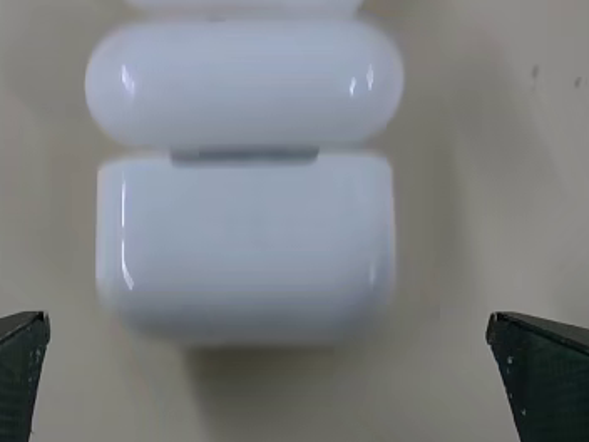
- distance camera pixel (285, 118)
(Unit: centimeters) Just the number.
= 9.7
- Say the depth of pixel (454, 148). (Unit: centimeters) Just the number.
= 13.0
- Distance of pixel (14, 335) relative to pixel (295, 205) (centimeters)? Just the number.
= 4.4
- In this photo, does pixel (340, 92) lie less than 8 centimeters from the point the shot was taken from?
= no
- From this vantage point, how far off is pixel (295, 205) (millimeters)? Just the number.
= 98
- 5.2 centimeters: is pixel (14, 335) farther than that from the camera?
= yes
